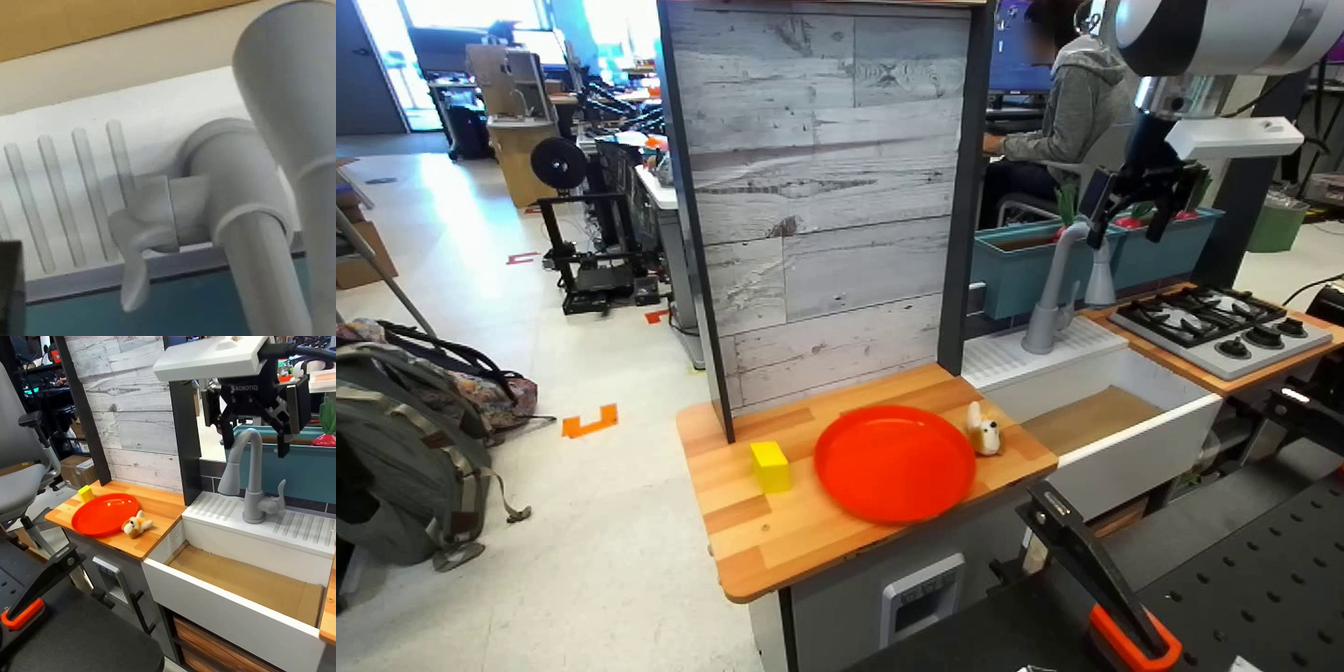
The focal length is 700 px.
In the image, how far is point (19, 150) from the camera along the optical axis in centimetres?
37.0

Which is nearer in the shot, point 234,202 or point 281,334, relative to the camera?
point 281,334

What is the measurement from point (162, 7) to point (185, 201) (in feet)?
0.520

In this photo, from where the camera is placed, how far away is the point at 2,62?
44.2cm

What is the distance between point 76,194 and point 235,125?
0.094m

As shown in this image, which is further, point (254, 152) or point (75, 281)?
point (75, 281)

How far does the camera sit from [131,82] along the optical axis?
1.200 feet

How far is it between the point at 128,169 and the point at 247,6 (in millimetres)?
133

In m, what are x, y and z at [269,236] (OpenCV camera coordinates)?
(0.042, 0.029, 0.301)

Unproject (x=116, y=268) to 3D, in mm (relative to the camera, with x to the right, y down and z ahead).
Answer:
(-30, 58, 403)

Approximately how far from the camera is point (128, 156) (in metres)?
0.377

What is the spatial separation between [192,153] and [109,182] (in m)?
0.049

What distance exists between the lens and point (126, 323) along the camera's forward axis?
36.3 centimetres

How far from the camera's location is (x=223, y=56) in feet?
1.216

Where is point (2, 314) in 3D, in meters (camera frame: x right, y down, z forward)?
(-0.029, 0.026, 0.122)

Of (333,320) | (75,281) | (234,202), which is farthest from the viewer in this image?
(75,281)

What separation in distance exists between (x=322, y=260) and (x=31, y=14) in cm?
31.0

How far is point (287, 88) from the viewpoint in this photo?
0.198 m

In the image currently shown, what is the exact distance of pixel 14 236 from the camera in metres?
0.392

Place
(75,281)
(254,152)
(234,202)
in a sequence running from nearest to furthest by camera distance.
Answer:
(234,202), (254,152), (75,281)

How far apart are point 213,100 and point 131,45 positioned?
0.079 metres

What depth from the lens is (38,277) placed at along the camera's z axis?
40.5cm
